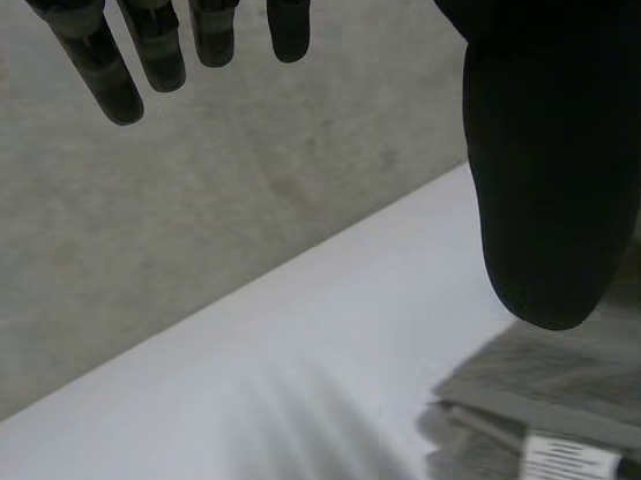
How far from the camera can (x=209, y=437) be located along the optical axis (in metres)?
0.462

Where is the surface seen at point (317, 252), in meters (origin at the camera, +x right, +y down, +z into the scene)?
(-0.006, 0.019, 0.717)

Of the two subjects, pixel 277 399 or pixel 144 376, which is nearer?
pixel 277 399

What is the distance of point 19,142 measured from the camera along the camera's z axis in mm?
571

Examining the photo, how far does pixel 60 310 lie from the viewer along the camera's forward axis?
621 mm

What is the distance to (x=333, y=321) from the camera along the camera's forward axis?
0.556m

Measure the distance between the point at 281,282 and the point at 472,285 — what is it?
0.275 meters

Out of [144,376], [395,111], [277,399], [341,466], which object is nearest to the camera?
[341,466]

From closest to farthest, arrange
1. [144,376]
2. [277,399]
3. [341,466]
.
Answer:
1. [341,466]
2. [277,399]
3. [144,376]

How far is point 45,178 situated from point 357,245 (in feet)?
1.457

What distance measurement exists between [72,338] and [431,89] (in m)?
0.683

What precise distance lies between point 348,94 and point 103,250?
1.436ft

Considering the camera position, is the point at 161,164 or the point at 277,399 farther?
the point at 161,164

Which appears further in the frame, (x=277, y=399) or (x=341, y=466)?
(x=277, y=399)

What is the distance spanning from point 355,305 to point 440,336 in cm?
12.2

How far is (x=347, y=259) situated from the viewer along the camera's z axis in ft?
2.183

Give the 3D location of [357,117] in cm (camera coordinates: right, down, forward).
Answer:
(5.9, -19.8, 72.8)

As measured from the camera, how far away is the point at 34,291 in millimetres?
605

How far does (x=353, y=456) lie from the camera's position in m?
0.389

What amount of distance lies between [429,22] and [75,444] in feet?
2.594

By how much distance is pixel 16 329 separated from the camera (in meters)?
0.605

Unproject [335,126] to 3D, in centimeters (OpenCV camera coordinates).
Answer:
(2.3, -18.1, 71.8)

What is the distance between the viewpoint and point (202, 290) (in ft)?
2.250
